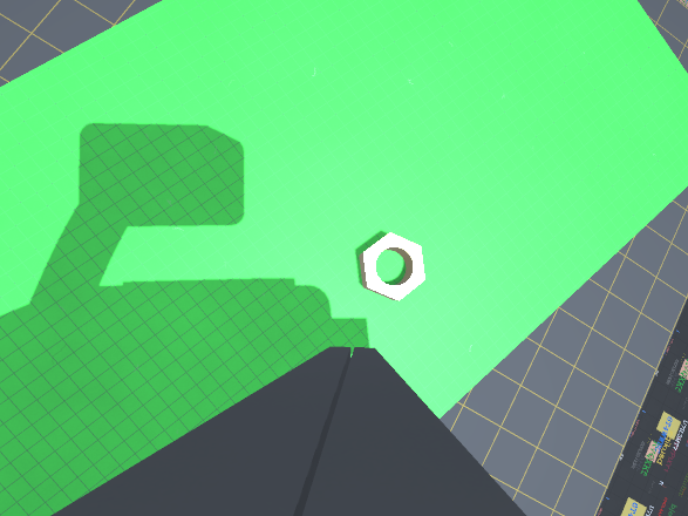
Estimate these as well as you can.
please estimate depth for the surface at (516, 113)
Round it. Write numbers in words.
Ten inches
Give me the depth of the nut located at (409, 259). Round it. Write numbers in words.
Nine inches
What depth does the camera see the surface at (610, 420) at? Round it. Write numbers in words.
Nine inches
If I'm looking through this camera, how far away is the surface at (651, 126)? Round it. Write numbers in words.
Ten inches
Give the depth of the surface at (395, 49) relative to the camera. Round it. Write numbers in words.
Ten inches
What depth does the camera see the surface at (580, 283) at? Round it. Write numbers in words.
Ten inches
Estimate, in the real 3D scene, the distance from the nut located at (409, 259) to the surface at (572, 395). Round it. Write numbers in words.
Five inches
